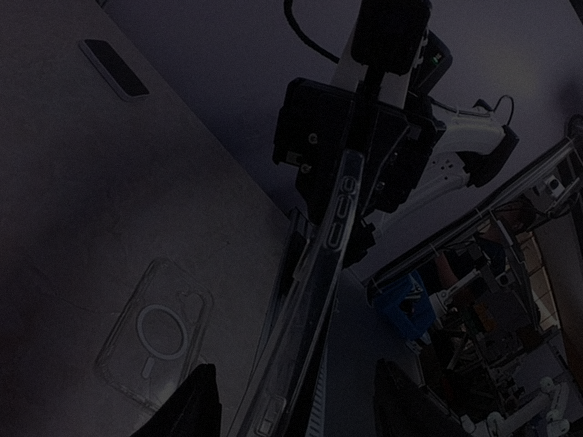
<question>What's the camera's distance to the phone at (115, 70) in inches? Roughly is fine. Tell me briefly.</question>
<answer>I'd estimate 17 inches.</answer>
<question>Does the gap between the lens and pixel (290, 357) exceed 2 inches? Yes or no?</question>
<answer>yes</answer>
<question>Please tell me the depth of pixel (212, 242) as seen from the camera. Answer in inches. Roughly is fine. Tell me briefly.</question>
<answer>16 inches from the camera.</answer>
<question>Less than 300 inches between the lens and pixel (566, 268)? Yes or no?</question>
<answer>yes</answer>
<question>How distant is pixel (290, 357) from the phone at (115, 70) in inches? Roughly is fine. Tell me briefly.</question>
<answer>approx 21 inches</answer>
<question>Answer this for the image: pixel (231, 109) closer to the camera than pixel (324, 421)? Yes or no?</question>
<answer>no</answer>
